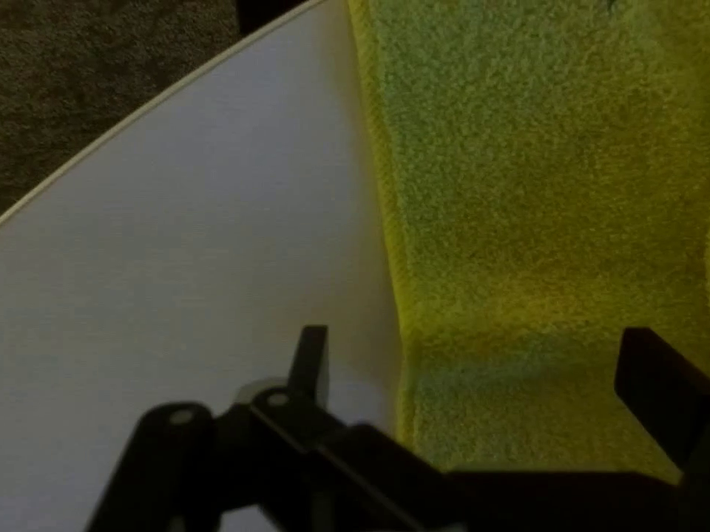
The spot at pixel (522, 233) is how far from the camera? 18.1 cm
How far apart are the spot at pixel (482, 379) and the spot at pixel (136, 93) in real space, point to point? 86.3 cm
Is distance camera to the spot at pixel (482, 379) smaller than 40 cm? yes
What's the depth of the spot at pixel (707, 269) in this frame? 17.5 cm
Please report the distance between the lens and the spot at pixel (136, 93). 88.6 cm
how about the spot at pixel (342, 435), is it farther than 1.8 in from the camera yes
